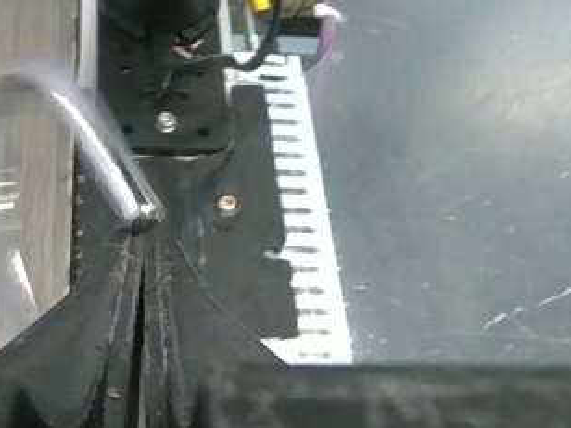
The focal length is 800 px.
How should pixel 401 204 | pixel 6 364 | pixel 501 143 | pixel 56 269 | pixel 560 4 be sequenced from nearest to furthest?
pixel 6 364, pixel 56 269, pixel 401 204, pixel 501 143, pixel 560 4

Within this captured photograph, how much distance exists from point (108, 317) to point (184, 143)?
0.316 metres

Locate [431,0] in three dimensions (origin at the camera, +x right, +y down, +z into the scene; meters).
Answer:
(0.090, -0.136, 0.519)

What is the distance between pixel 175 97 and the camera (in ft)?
1.381

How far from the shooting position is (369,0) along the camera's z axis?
50.5cm

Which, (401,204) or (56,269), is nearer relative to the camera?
(56,269)

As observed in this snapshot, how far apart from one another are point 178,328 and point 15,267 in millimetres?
290

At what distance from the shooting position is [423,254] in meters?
0.424

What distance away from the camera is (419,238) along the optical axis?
0.429 meters

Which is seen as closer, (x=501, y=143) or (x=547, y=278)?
(x=547, y=278)

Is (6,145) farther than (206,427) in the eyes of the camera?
Yes

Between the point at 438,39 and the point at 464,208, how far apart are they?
119 millimetres

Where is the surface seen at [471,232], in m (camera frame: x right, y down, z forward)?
(0.094, 0.009, 0.438)

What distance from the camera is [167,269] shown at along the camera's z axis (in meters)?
0.119

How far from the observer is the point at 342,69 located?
0.472 metres

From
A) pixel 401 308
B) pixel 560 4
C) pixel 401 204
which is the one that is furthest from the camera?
pixel 560 4

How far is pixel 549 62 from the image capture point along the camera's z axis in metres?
0.516

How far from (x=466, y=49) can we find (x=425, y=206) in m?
0.123

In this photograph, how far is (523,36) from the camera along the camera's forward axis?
0.522 m

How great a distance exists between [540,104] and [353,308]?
18.7 centimetres

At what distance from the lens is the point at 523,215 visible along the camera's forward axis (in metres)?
0.452

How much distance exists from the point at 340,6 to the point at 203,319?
1.390 feet

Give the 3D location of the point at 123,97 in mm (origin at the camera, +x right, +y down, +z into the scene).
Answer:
(-86, -62, 412)
